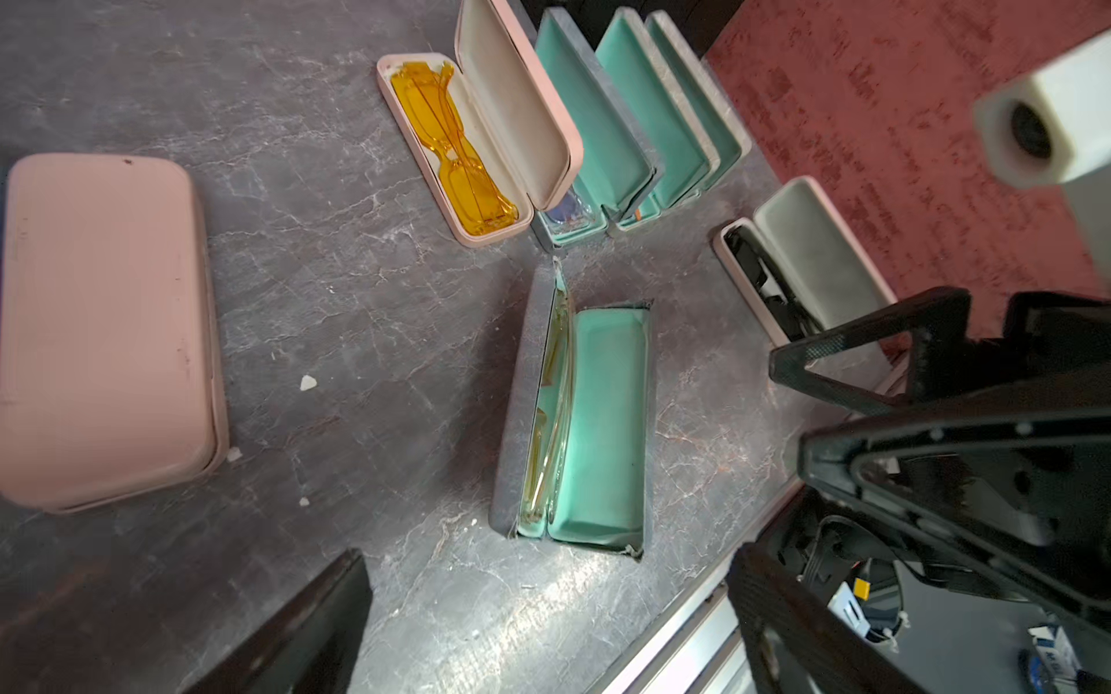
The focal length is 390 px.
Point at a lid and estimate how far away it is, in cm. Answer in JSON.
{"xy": [622, 165], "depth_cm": 32.8}
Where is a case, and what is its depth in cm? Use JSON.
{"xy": [518, 126], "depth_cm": 31.4}
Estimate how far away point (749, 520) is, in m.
0.34
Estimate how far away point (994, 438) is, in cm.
9.7
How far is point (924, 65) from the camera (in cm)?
44.5
